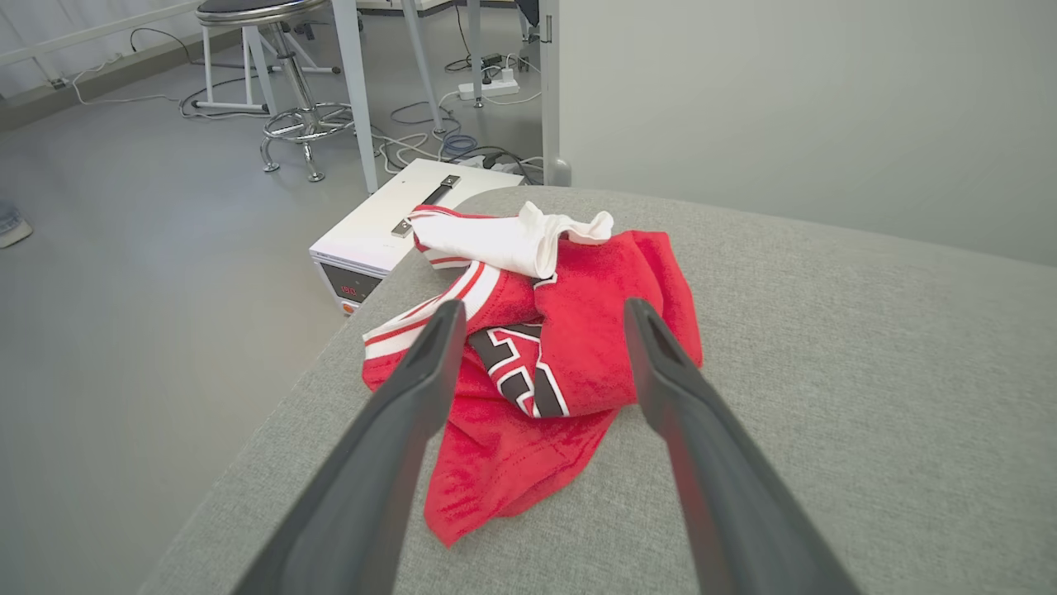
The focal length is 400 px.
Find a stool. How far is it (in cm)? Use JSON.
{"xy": [306, 122], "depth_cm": 121.8}
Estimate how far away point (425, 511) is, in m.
0.19
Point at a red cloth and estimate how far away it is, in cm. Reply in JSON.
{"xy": [533, 411], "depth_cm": 19.2}
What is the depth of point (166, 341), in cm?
81.6
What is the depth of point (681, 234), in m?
0.35
